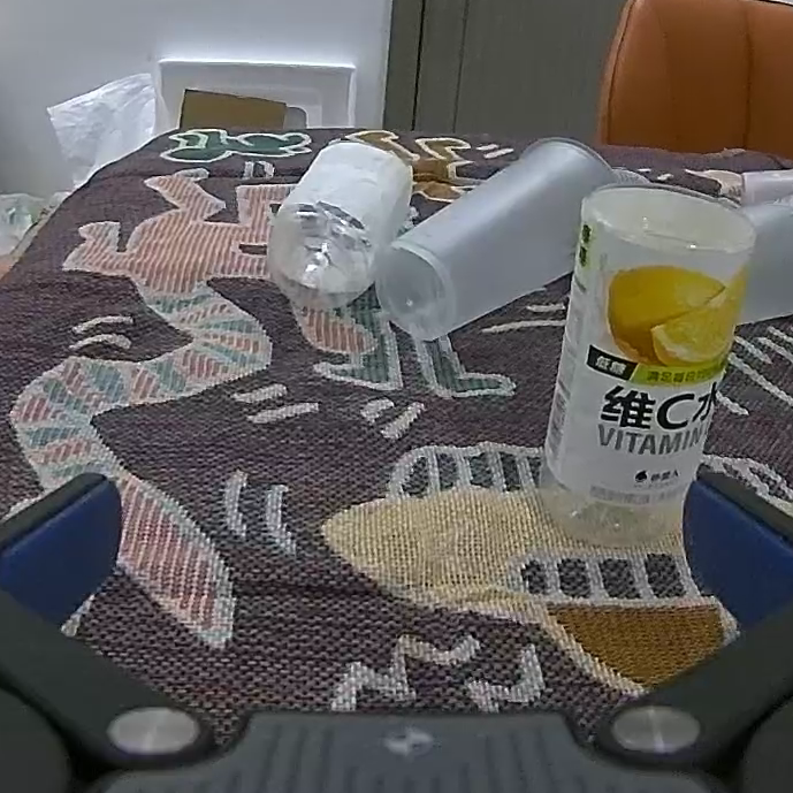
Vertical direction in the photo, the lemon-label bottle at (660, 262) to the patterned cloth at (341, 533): down.
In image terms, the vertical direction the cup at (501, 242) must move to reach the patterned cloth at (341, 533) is down.
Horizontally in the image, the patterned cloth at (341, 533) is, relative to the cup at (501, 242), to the left.
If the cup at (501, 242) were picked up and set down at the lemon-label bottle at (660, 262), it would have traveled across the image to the right.
